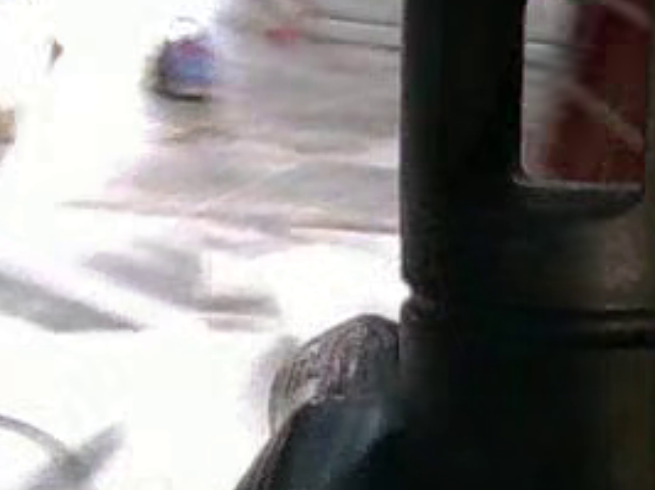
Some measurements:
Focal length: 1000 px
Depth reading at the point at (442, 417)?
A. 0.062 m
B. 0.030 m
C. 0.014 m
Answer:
A. 0.062 m
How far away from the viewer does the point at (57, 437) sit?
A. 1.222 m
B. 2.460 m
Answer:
A. 1.222 m
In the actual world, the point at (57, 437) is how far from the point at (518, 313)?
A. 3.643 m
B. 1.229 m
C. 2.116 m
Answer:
B. 1.229 m
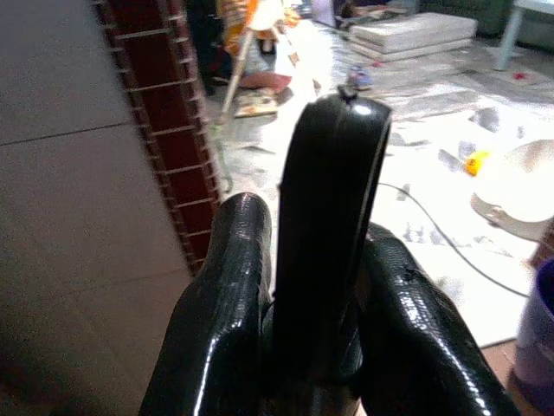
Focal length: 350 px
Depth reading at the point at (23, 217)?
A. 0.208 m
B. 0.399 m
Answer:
B. 0.399 m
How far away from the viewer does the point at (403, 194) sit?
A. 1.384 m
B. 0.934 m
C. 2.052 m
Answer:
A. 1.384 m
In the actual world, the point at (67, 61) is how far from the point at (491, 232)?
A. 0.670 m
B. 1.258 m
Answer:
B. 1.258 m
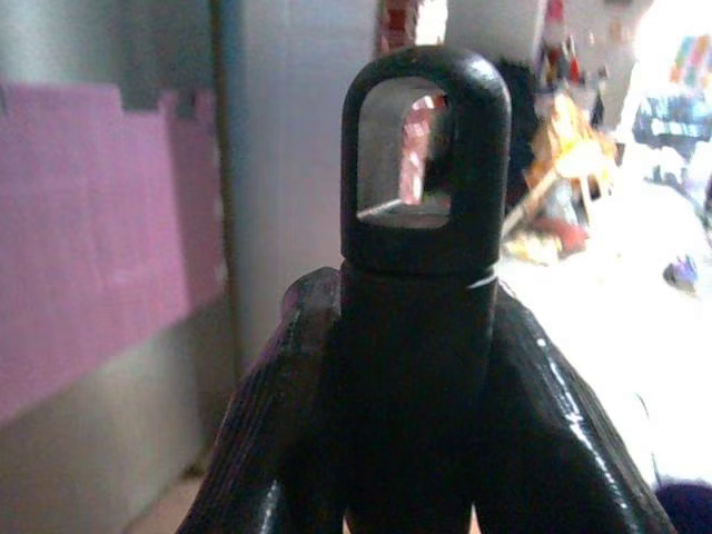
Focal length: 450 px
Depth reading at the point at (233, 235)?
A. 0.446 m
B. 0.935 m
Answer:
B. 0.935 m
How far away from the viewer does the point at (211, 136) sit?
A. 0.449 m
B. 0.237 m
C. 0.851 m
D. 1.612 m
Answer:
C. 0.851 m
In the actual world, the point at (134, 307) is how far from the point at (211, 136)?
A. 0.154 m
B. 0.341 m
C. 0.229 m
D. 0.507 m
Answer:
B. 0.341 m
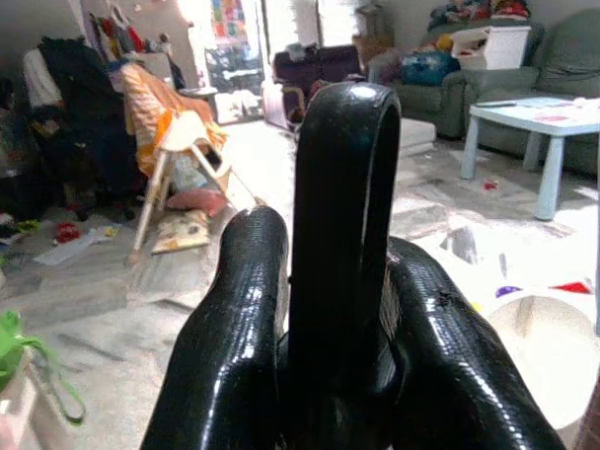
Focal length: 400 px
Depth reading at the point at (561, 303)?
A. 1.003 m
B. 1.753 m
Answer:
A. 1.003 m
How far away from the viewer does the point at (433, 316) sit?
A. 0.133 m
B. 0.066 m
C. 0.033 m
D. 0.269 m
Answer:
B. 0.066 m
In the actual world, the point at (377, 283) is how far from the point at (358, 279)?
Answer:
0.005 m.
